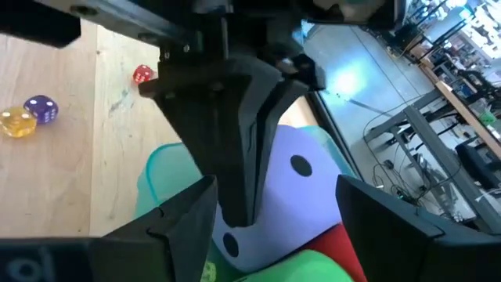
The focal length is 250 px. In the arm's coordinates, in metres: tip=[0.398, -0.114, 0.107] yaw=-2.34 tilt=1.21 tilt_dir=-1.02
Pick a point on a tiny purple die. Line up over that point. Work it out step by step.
Tiny purple die: pixel (41, 105)
Going straight down, the gripper lands at: (247, 207)
Error right in the picture: about -0.122 m
Error up in the picture: about 0.071 m
Picture right, in the arm's axes = (cos(yaw), sin(yaw)) = (cos(-2.34), sin(-2.34)) = (-0.696, -0.718)
Picture up, in the arm's axes = (-sin(yaw), cos(yaw)) = (0.718, -0.696)
Move = error right * picture right + error up * picture up = -0.122 * (-0.696, -0.718) + 0.071 * (0.718, -0.696) = (0.136, 0.038) m
Target = tip + move = (0.398, -0.114) + (0.136, 0.038) = (0.534, -0.076) m
Length of the move = sqrt(0.136^2 + 0.038^2) = 0.141 m
Lined up before moving (within 0.02 m)? 0.141 >= 0.02, so no
